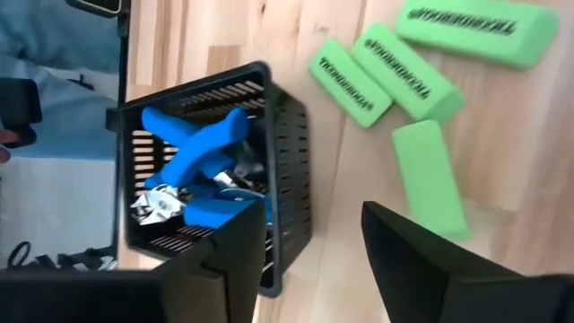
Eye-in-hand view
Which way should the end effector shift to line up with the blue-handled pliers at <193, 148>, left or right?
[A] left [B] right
[A] left
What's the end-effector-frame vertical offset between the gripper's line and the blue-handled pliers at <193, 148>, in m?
0.006 m up
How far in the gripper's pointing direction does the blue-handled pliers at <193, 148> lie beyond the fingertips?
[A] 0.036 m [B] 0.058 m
[B] 0.058 m
